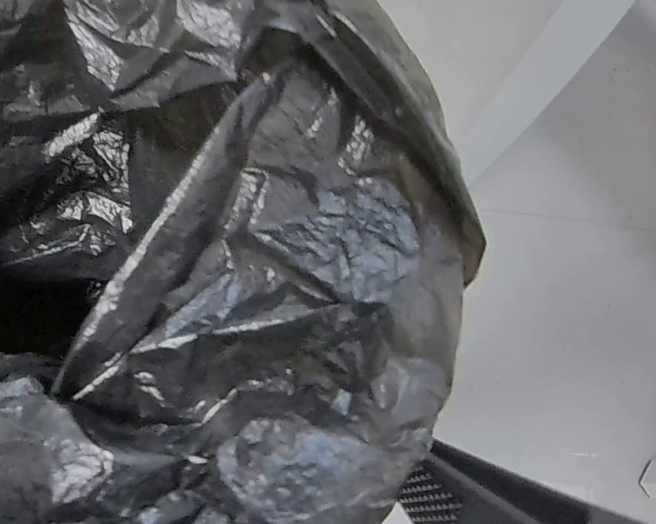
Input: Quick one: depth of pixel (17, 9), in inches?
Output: 2.8 in
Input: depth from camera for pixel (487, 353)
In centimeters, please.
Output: 35.6 cm
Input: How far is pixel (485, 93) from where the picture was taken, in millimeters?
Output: 442 mm
